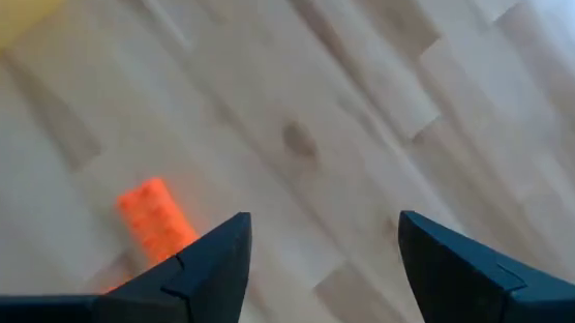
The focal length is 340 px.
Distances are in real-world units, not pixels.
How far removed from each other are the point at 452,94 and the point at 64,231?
32.5 cm

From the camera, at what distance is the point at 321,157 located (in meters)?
0.268

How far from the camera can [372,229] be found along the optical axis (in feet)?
0.891

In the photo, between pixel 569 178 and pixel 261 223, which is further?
pixel 569 178

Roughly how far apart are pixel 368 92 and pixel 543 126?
15.9 centimetres

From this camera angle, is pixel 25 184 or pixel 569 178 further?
pixel 569 178

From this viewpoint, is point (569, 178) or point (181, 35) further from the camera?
point (569, 178)

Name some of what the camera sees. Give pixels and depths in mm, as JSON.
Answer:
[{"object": "orange block", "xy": [154, 221], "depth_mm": 237}]

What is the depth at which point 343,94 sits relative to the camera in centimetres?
27.0

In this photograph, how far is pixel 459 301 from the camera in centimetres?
7.1

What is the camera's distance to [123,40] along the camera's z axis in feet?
0.845

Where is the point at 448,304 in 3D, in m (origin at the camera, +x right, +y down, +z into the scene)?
(0.037, 0.033, 0.075)

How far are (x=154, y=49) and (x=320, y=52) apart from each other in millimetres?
128

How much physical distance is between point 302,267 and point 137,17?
23.3 centimetres

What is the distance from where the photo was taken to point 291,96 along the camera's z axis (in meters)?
0.267

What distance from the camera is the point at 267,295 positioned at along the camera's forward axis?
265mm

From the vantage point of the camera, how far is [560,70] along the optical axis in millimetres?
284

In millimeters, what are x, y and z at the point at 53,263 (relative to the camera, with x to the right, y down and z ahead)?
(-176, 77, 252)
